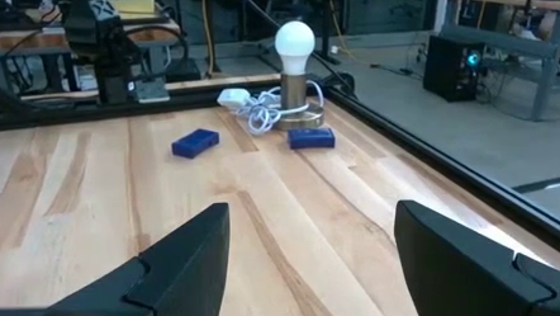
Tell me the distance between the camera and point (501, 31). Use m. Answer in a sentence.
The distance between the camera and point (501, 31) comes out to 3.16 metres.
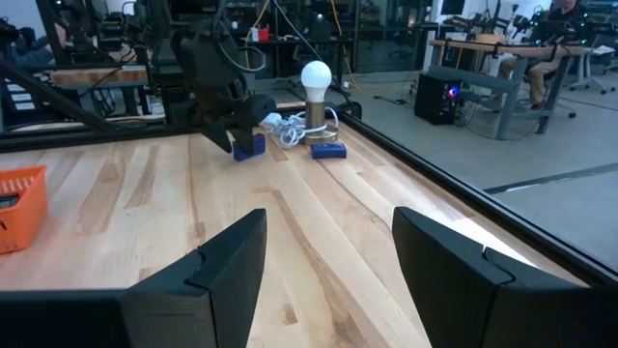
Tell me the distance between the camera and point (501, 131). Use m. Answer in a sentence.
The distance between the camera and point (501, 131) comes out to 2.96 metres.
